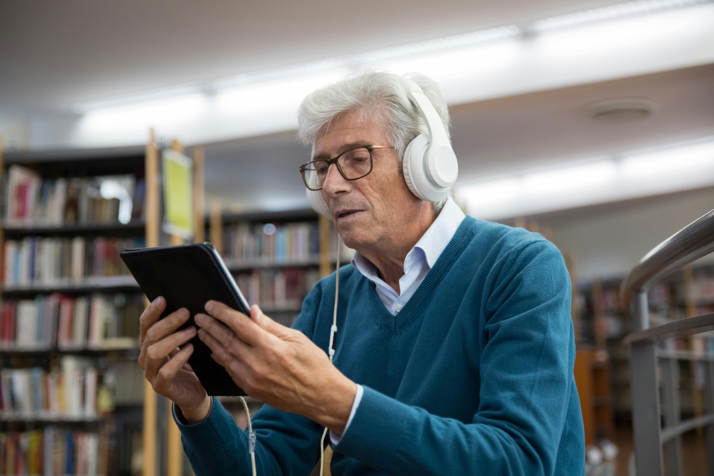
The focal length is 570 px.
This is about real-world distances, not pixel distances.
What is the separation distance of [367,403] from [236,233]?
13.6ft

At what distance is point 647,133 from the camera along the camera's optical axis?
6.11 metres

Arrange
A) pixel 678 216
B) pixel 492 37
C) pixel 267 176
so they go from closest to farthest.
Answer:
pixel 492 37, pixel 267 176, pixel 678 216

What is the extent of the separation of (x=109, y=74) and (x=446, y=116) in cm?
413

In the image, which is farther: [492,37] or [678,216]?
[678,216]

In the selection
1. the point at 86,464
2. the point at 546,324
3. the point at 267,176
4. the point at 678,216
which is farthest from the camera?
the point at 678,216

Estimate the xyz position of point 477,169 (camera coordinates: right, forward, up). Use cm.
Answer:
(151, 716, 86)

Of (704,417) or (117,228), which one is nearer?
(704,417)

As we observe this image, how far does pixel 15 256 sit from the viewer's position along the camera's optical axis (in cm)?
356

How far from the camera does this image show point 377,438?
2.37ft

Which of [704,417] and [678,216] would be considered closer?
[704,417]

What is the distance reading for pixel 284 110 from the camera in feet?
16.4

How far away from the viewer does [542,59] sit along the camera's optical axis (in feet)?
14.5

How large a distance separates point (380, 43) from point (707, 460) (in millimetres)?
3371

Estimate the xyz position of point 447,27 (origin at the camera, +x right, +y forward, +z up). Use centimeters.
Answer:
(64, 408, 150)

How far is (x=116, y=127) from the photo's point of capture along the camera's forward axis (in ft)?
17.8

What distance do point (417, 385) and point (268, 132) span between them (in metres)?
4.27

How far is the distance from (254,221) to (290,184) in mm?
2423

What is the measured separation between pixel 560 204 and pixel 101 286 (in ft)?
21.2

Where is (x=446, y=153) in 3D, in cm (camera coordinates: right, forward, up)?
(18, 112, 17)

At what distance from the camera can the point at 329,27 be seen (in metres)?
3.96

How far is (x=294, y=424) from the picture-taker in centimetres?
114

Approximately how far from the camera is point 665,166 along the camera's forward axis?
7609 millimetres
